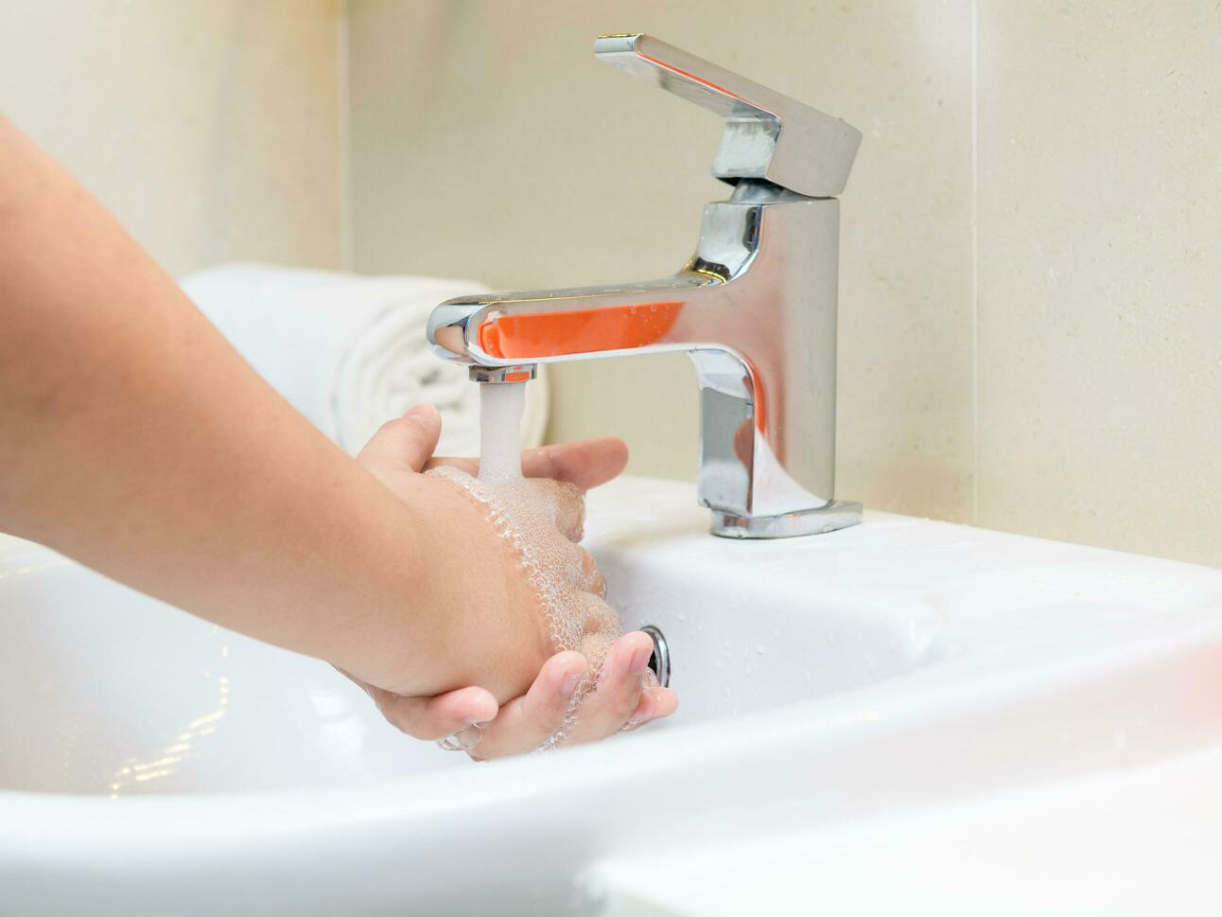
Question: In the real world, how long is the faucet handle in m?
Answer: About 0.089 meters.

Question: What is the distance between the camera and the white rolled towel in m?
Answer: About 0.838 meters.

